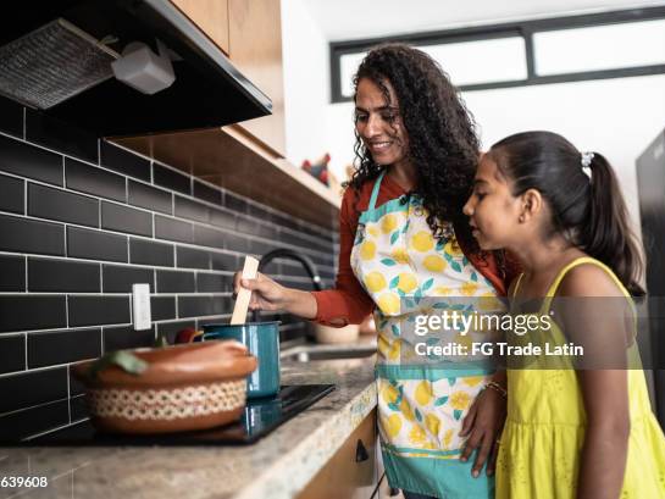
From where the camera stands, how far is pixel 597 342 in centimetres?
92

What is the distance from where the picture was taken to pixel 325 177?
2.20 meters

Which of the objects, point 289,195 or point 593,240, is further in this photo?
point 289,195

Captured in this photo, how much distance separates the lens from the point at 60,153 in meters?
1.11

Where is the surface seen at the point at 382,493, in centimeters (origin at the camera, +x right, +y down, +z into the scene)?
(11, 54, 141)

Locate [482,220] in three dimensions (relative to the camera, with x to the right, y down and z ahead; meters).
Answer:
(0.25, -0.05, 1.05)

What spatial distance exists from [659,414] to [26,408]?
2729 mm

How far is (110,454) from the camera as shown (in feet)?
2.36

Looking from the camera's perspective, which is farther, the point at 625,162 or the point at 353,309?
the point at 625,162

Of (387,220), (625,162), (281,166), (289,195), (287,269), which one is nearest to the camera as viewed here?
(387,220)

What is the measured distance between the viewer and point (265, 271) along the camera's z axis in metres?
2.17

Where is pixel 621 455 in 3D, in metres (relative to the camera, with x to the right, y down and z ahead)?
(0.42, 0.30, 0.91)

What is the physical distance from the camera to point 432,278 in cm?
119

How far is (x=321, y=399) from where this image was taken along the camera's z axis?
1038mm

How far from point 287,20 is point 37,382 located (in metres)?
2.31

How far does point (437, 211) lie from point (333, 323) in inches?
13.7

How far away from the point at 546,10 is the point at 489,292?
9.69 feet

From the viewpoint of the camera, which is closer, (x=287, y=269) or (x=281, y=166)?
(x=281, y=166)

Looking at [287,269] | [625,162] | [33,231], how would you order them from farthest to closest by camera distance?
[625,162]
[287,269]
[33,231]

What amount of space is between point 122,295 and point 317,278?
88 cm

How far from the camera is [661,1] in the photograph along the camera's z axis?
11.4 feet

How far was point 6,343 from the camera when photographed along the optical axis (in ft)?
3.18

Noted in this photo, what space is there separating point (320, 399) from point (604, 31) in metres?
3.35
